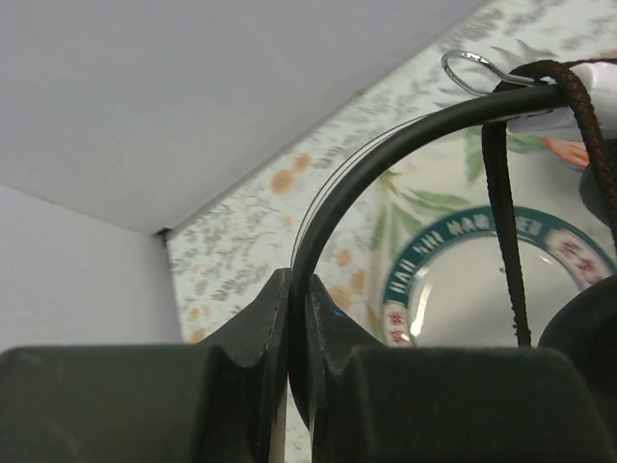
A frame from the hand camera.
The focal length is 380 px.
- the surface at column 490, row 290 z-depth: 349 mm
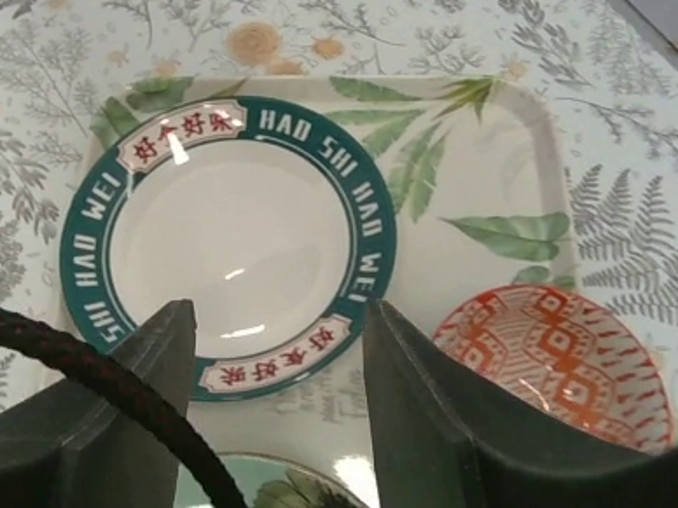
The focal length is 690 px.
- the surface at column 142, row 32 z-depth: 503 mm
